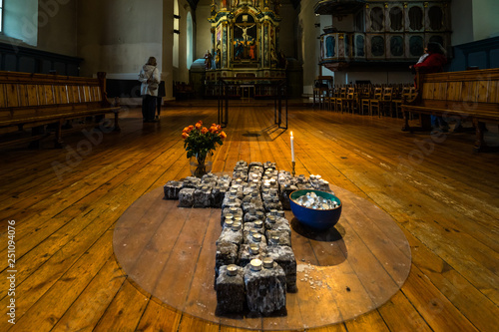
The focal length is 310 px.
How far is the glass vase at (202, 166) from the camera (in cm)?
252.1
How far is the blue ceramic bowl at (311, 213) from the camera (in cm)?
154.7
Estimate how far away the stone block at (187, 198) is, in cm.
193.4
